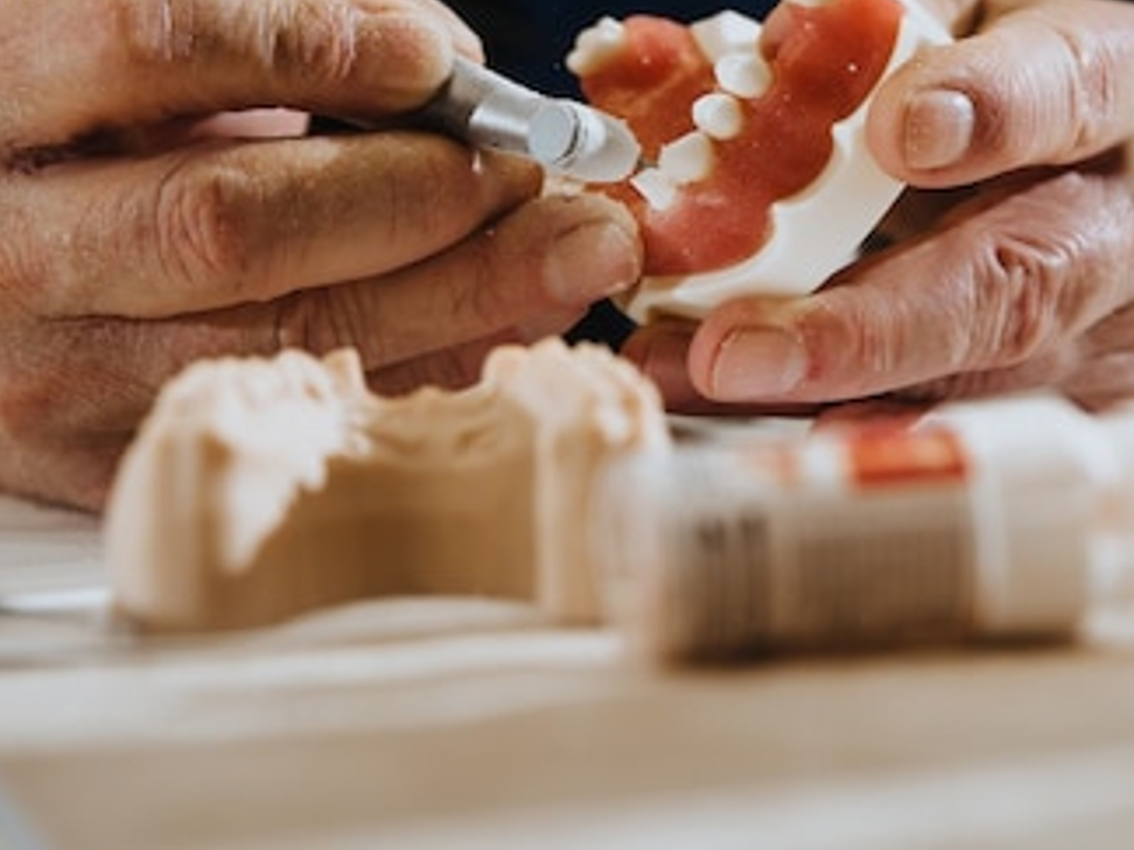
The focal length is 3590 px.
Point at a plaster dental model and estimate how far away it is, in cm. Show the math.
Location: (372, 487)
Edges: (106, 522), (659, 445)
Apparent size = √((659 − 106)² + (522 − 445)²) = 558 px
Real size ≈ 6.8 cm
Depth = focal length × real size ÷ apparent size = 3590 × 6.8 ÷ 558 = 43.7 cm
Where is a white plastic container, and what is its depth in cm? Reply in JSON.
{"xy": [873, 529], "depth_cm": 39.6}
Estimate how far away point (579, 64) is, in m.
0.51
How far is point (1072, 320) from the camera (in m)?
0.56
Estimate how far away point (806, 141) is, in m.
0.50
